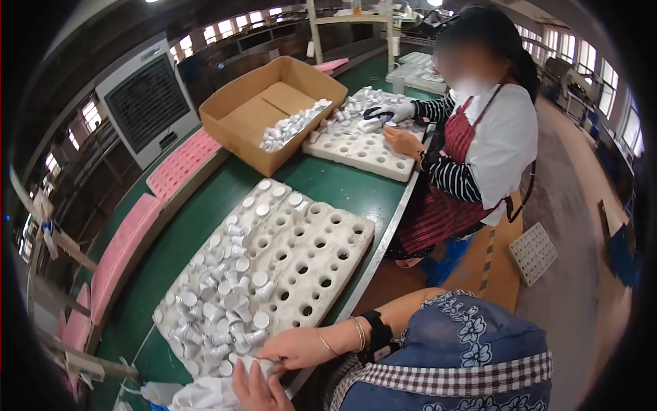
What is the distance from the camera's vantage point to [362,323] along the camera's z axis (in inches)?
11.62

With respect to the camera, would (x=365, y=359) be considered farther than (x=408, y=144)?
No

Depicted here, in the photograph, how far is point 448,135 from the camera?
1.850 feet

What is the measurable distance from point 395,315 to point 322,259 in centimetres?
19.0

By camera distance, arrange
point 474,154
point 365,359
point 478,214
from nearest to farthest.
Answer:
point 365,359 → point 474,154 → point 478,214

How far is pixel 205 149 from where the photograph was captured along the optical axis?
783 mm

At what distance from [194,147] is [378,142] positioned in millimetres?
807

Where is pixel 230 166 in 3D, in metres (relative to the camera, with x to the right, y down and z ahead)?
(-0.381, -0.148, 0.746)

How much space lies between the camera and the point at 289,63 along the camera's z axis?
0.765 metres

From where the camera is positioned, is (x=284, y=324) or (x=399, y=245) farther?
(x=399, y=245)

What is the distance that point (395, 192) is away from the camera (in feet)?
1.850

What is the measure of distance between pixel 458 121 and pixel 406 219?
373 millimetres

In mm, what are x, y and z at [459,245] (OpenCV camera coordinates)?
(542, 167, 737)

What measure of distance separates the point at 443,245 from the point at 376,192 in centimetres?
48.6

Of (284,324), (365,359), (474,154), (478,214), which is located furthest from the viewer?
(478,214)

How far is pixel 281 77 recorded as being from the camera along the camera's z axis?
83.1cm

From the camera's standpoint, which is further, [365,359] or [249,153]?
[249,153]

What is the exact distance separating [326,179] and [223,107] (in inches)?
19.20

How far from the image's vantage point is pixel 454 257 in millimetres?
809

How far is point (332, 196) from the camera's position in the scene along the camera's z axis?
22.77 inches

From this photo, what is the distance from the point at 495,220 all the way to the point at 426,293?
48.1cm

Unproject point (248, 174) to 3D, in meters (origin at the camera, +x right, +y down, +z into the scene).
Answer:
(-0.297, -0.113, 0.733)

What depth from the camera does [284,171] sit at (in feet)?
2.232
